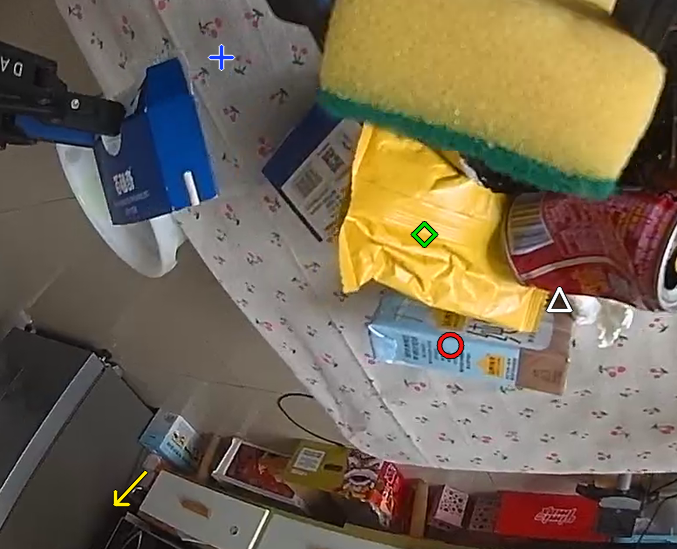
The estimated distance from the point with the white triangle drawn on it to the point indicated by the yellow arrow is 1794mm.
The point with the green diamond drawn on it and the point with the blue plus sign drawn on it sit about 166mm from each other.
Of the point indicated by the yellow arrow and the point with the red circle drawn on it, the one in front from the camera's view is the point with the red circle drawn on it.
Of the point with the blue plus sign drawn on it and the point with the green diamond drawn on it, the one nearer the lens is the point with the green diamond drawn on it.
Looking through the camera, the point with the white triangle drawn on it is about 302mm away.
